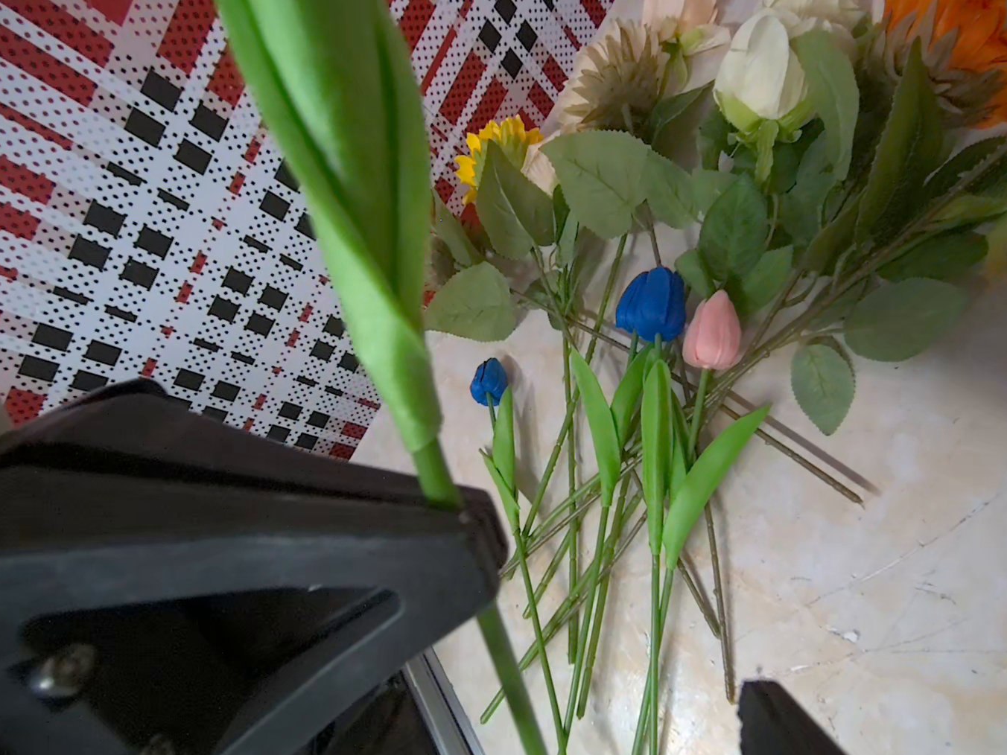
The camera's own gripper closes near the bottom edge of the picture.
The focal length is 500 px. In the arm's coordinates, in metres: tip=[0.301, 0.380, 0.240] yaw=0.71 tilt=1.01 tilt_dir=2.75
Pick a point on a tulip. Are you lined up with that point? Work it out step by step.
Tulip: pixel (654, 299)
Spot straight below the gripper: (821, 688)
Gap right in the picture ≈ -0.052 m
Gap up in the picture ≈ 0.215 m
Picture right, in the arm's axes = (cos(yaw), sin(yaw)) = (cos(0.71), sin(0.71)) = (0.758, 0.652)
Picture up, in the arm's axes = (-sin(yaw), cos(yaw)) = (-0.652, 0.758)
Move = gap right × picture right + gap up × picture up = -0.052 × (0.758, 0.652) + 0.215 × (-0.652, 0.758) = (-0.180, 0.129) m
New position = tip + move = (0.301, 0.380) + (-0.180, 0.129) = (0.121, 0.509) m
Distance to move = √((-0.180)² + 0.129²) = 0.221 m
Lined up (within 0.02 m)? 0.221 ≥ 0.02, so no
